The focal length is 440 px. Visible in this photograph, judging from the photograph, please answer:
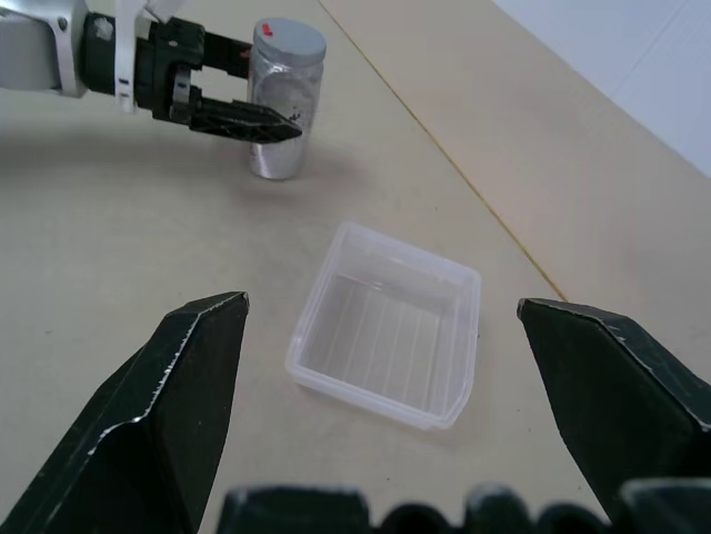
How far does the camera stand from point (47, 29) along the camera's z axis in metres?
0.256

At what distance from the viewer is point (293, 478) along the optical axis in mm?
226

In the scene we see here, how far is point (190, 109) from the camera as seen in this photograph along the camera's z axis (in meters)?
0.285

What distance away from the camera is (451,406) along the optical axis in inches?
10.00

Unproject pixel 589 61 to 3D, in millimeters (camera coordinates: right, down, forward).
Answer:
(368, -315, 675)

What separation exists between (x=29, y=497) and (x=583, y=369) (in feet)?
0.278

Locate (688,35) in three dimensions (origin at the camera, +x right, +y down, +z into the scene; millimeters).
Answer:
(436, -299, 567)

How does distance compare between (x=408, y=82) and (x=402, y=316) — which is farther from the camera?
(x=408, y=82)

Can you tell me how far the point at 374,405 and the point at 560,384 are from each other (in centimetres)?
18.2

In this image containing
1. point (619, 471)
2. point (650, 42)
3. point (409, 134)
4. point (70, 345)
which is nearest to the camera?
point (619, 471)

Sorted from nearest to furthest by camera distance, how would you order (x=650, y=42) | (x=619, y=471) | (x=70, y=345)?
(x=619, y=471) < (x=70, y=345) < (x=650, y=42)

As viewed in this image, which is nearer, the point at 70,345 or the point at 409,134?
the point at 70,345

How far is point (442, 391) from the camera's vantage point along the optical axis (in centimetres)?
27.7

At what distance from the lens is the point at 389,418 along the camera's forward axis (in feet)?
0.851

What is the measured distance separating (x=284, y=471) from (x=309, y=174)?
0.782 ft

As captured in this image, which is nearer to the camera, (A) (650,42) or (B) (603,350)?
(B) (603,350)

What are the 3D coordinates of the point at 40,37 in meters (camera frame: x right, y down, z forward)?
(-0.182, -0.134, 0.256)

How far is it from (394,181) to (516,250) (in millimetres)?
123

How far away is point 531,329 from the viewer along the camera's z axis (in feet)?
0.322

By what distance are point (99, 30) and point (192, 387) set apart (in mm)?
288

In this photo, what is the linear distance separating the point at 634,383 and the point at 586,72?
766 mm

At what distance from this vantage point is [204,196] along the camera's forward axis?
0.333m

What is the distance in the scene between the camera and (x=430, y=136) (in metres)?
0.467
